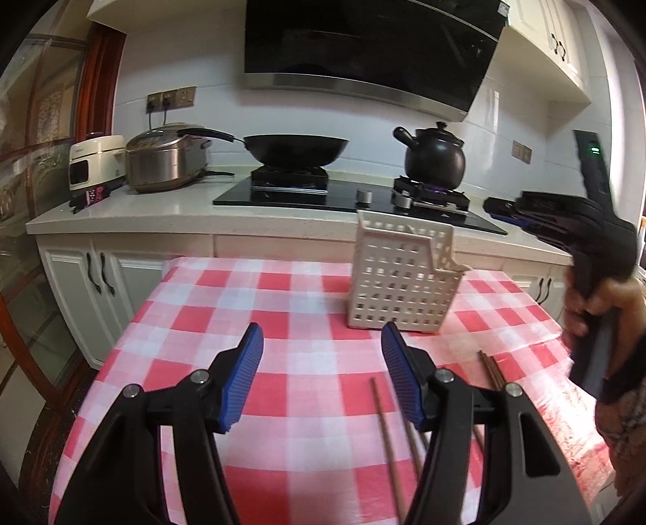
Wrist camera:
1. Compare the depth of the spot at pixel 400,411 and the chopsticks at 388,447; which is closer to the camera?
(1) the spot at pixel 400,411 (2) the chopsticks at 388,447
2
2. Compare the depth of the basket at 403,279 and the spot at pixel 294,423; which is closer to the camera?
(1) the spot at pixel 294,423 (2) the basket at 403,279
1
3. Compare the depth of the spot at pixel 404,245 and the spot at pixel 197,111; which is closer to the camera?
(1) the spot at pixel 197,111 (2) the spot at pixel 404,245
2
4. Compare the depth of the spot at pixel 199,199 and the spot at pixel 324,322; which is closer to the camera?
(1) the spot at pixel 324,322 (2) the spot at pixel 199,199
1
5. How far into the scene is the spot at pixel 430,295, counting from the camera?
(1) 1182 mm (2) 482 mm (3) 307 mm (4) 755 mm
3
